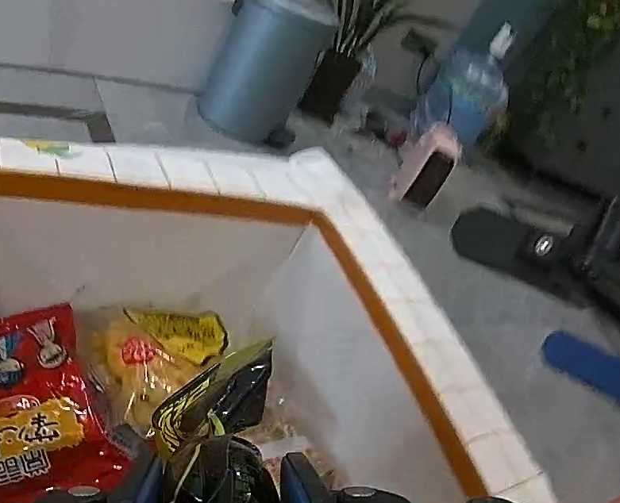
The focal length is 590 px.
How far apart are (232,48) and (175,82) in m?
0.217

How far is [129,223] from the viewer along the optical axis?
0.282 m

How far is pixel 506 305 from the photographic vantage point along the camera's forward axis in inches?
61.46

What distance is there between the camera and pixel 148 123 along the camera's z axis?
138.4cm

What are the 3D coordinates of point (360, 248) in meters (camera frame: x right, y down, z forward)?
(0.048, -0.003, 0.562)

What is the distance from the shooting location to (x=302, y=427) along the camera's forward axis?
33.8 cm

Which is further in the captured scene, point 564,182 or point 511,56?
point 564,182

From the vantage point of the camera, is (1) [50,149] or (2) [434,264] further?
(2) [434,264]

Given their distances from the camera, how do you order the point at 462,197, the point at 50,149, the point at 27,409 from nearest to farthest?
1. the point at 27,409
2. the point at 50,149
3. the point at 462,197

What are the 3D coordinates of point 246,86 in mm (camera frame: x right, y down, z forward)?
(-150, -418, 1441)

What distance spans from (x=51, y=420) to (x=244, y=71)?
1302 millimetres

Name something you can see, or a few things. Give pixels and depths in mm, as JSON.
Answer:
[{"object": "red snack bag", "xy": [20, 408], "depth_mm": 234}, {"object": "yellow snack bag", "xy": [159, 361], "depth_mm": 269}]

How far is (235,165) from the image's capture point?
0.570 meters

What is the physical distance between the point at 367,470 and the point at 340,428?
29 mm

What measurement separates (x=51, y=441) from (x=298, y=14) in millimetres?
1282

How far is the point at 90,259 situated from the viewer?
286 millimetres

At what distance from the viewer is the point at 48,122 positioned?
1.211 meters

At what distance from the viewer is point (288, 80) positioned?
57.07 inches
